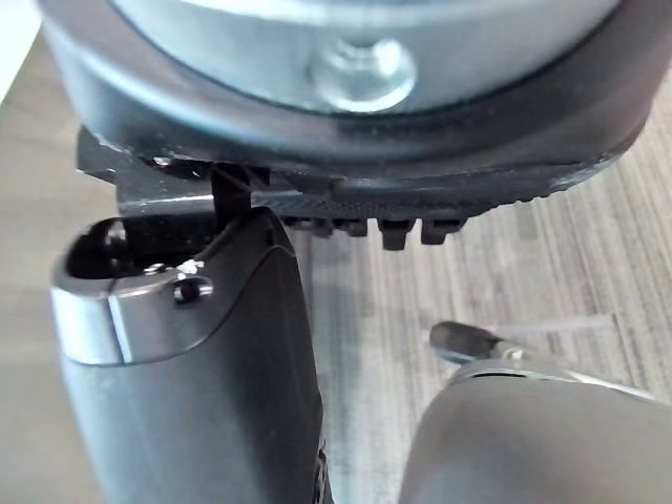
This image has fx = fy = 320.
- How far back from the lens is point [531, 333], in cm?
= 54.6
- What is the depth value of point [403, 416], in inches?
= 22.5
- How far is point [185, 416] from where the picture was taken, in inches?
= 2.0
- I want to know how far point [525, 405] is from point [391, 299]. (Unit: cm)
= 45.9
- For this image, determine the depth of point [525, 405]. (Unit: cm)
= 14.8
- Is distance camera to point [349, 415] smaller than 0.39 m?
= No
